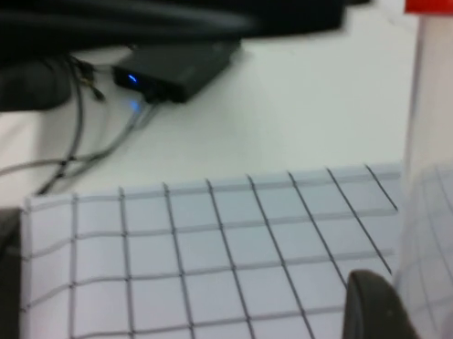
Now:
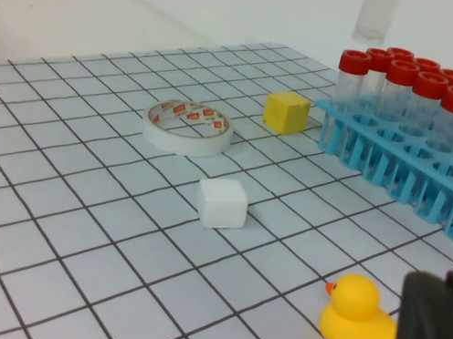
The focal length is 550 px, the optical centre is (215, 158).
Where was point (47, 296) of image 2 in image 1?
out of view
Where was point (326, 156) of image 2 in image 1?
out of view
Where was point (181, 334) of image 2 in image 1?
out of view
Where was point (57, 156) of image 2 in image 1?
out of view
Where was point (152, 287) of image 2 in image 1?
out of view
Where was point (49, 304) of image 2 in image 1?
out of view
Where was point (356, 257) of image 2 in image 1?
out of view
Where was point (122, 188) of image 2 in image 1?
out of view
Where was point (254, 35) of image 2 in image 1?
out of view
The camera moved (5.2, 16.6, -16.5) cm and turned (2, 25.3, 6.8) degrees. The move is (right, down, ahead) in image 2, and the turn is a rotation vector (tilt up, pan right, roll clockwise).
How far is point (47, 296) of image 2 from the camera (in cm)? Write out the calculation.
Same point in image 1: out of view, so can't triangulate
Estimated depth ≈ 34.1 cm
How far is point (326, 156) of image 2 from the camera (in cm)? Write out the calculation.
Same point in image 1: out of view, so can't triangulate
Estimated depth ≈ 57.1 cm
